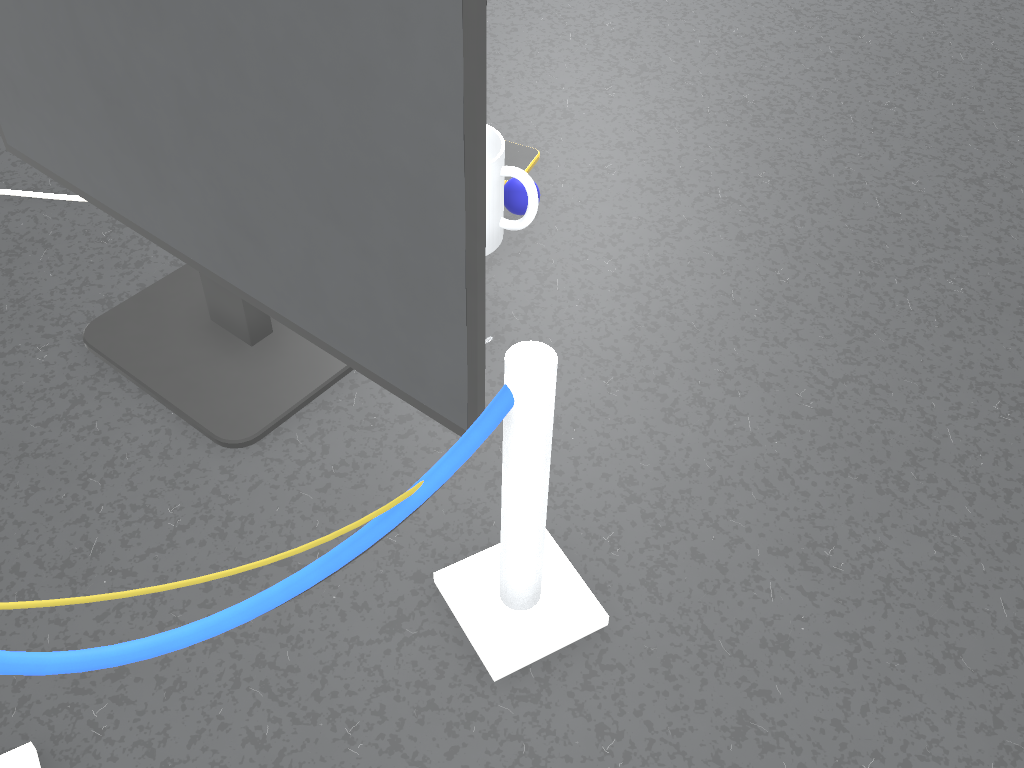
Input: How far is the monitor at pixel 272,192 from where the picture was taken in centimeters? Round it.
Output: 73 centimetres
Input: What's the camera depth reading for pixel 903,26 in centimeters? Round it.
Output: 140 centimetres
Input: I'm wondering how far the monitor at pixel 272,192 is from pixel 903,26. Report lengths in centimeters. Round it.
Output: 102 centimetres
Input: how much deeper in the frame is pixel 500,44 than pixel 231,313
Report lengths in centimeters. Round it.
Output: 43 centimetres
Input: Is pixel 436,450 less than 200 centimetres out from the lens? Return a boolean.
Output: true
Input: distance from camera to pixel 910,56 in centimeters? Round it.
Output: 134 centimetres
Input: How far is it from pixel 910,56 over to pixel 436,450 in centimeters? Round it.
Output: 89 centimetres
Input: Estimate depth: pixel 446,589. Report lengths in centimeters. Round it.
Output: 74 centimetres
